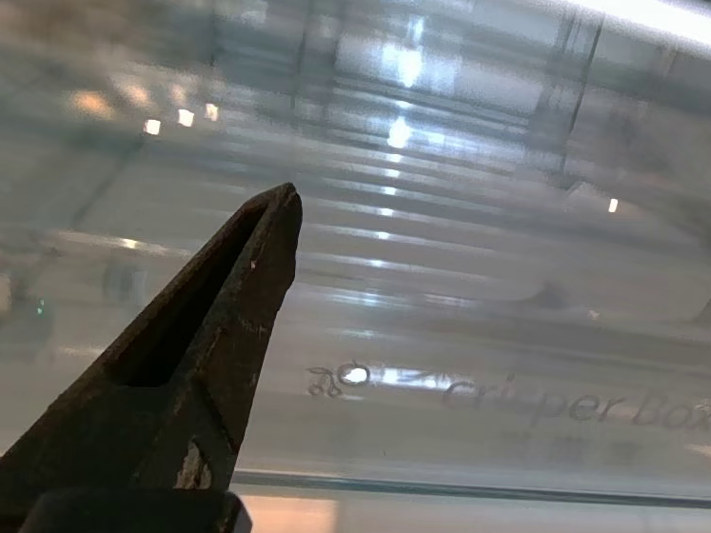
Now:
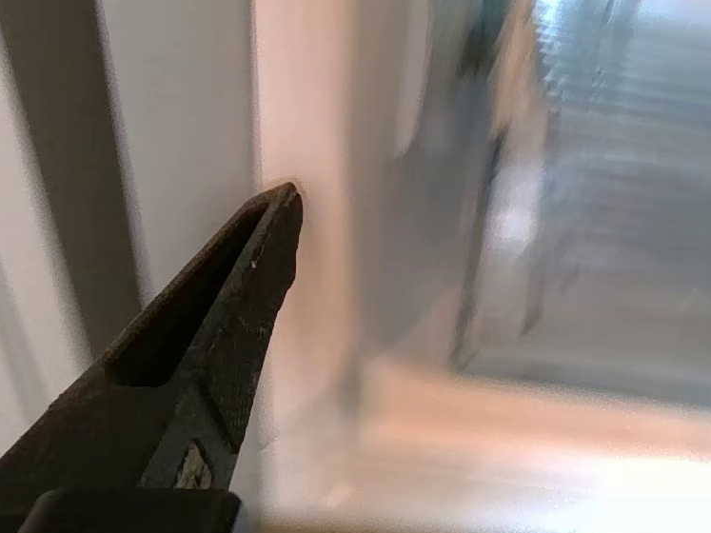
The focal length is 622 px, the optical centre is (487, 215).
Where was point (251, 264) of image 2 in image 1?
on the gripper
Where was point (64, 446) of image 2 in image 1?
on the gripper
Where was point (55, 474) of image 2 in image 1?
on the gripper
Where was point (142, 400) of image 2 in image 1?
on the gripper
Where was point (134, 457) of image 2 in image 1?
on the gripper
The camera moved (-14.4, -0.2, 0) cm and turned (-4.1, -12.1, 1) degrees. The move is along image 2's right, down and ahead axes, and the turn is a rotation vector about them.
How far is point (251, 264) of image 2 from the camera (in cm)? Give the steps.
In image 1: it moves with the camera, so can't triangulate
Estimated depth: about 10.3 cm
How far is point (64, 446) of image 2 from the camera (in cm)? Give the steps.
In image 1: it moves with the camera, so can't triangulate
Estimated depth: about 6.7 cm
